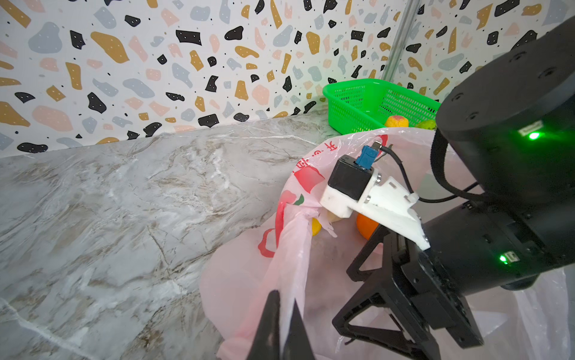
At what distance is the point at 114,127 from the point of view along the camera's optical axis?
1.687 ft

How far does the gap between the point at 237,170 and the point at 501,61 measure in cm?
41.5

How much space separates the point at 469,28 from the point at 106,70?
91.2cm

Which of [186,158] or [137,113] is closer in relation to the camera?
[186,158]

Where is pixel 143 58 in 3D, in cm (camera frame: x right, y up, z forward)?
(-32.0, 27.9, 45.9)

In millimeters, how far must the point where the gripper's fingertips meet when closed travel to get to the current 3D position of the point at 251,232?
250

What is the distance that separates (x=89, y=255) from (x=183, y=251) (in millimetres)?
138

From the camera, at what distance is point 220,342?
244 millimetres

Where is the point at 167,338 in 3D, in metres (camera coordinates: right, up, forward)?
(-0.140, -0.167, 0.243)

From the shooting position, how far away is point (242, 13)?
486mm

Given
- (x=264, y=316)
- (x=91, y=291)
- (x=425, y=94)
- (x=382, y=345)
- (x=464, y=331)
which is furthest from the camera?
(x=425, y=94)

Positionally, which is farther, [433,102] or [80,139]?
[433,102]

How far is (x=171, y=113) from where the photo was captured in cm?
55.3

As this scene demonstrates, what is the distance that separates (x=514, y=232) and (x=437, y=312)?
0.067 metres

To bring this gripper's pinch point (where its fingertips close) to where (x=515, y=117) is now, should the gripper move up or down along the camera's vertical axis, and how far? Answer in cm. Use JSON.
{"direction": "up", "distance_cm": 8.1}

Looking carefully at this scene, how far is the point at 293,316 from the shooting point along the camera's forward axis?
0.076 m

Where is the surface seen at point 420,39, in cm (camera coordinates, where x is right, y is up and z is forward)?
(44.3, 45.4, 65.3)

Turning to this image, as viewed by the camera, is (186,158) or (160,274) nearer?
(160,274)

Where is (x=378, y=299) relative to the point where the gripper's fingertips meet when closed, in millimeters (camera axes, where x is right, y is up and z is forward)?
(71, -25, 56)

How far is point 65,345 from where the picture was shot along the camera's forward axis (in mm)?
232

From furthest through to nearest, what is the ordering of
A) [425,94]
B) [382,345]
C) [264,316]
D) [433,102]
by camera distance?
[425,94]
[433,102]
[382,345]
[264,316]

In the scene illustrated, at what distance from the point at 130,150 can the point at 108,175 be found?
0.089m

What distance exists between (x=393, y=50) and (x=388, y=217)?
2.599 ft

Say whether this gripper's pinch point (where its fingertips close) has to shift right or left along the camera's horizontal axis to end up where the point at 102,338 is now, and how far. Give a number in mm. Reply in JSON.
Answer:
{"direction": "left", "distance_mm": 214}

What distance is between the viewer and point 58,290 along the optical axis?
27.0 centimetres

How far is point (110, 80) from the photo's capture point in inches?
17.99

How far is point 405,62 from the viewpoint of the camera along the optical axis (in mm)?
709
